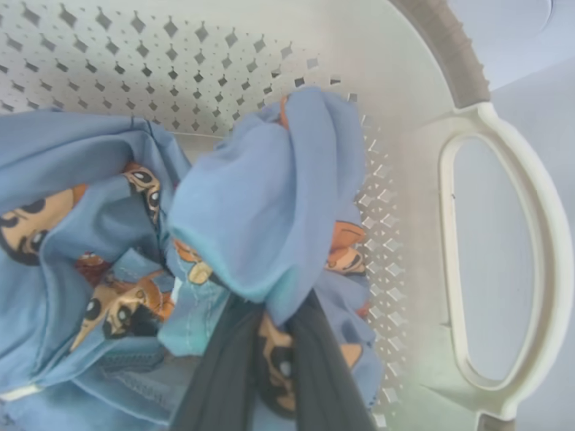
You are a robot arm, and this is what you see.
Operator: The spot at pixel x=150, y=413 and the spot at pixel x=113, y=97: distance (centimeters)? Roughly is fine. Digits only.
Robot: 14
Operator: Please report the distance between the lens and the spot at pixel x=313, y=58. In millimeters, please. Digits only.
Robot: 129
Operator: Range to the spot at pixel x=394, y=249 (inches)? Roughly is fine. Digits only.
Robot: 6
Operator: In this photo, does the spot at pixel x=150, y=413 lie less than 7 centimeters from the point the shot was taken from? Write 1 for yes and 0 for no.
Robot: 0
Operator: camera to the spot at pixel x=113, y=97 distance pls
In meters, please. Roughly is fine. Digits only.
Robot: 0.15
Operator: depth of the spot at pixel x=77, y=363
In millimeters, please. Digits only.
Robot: 106
